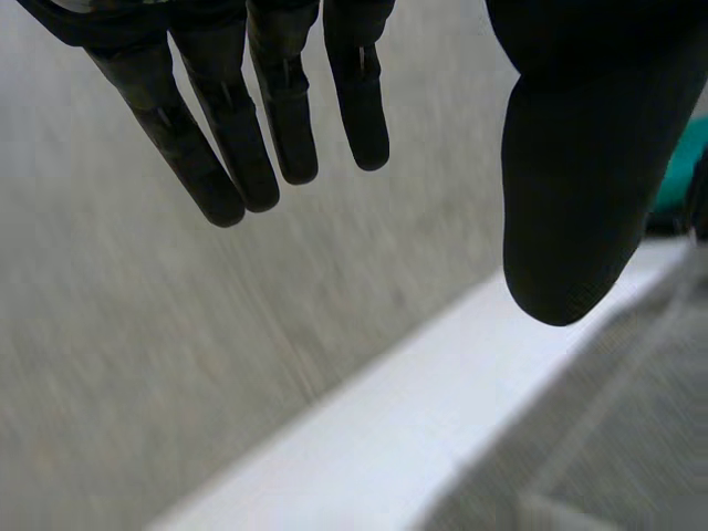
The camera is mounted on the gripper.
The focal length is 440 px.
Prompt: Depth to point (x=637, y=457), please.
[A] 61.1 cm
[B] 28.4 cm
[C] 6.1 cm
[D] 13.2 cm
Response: B

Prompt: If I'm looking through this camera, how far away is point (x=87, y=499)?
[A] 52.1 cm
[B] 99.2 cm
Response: A

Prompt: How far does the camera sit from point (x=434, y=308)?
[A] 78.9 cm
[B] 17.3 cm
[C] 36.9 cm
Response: A

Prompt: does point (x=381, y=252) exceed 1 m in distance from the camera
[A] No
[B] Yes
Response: A

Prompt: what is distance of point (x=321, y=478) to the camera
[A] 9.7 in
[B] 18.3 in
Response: B

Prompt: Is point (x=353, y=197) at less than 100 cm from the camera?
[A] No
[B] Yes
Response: B

